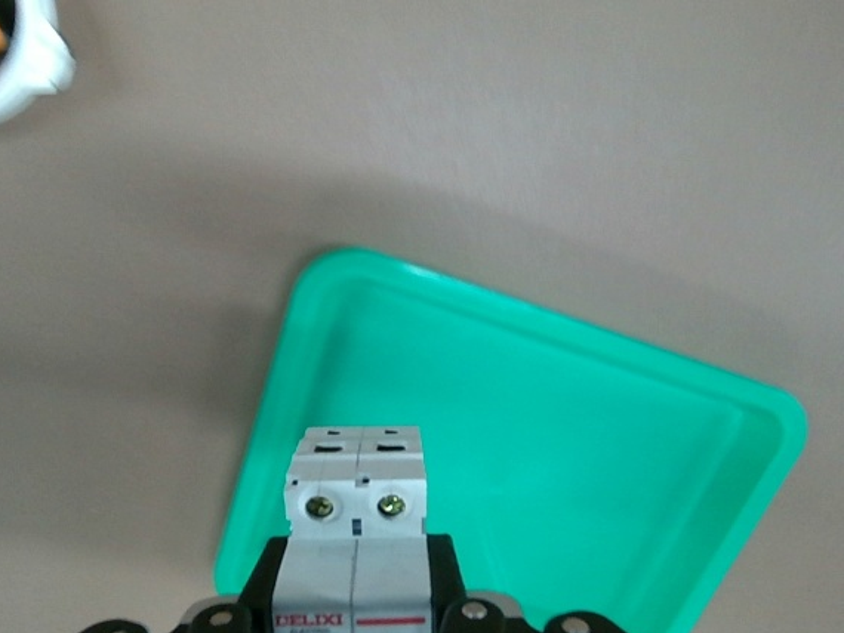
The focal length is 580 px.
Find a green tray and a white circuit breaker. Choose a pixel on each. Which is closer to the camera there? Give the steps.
Green tray: pixel (606, 469), depth ≈ 38.9 cm
White circuit breaker: pixel (353, 621), depth ≈ 12.6 cm
Compare the depths: 12.6 < 38.9
Closer: white circuit breaker
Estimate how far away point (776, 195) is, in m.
0.34
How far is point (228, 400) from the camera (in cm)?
36.3
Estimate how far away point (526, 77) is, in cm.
31.0
